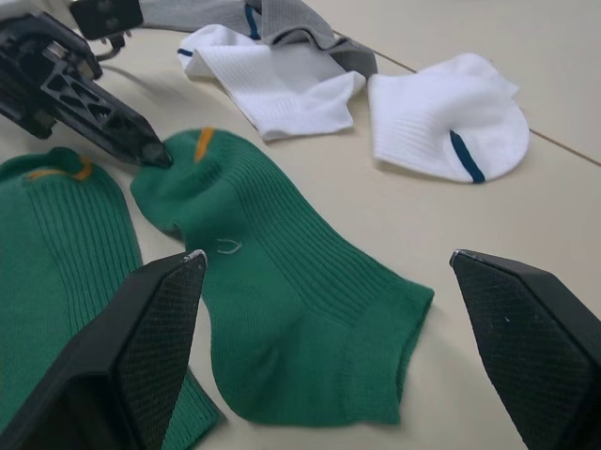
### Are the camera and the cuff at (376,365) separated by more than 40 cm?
no

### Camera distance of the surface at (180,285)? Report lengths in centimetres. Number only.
8.5

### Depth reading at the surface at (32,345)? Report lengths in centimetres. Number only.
15.6

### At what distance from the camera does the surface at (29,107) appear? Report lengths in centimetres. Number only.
19.9

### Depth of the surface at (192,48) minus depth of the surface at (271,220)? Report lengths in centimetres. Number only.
12.0

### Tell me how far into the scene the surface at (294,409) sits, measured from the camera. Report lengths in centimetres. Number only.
14.5

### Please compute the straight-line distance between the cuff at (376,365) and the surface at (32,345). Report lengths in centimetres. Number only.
14.7

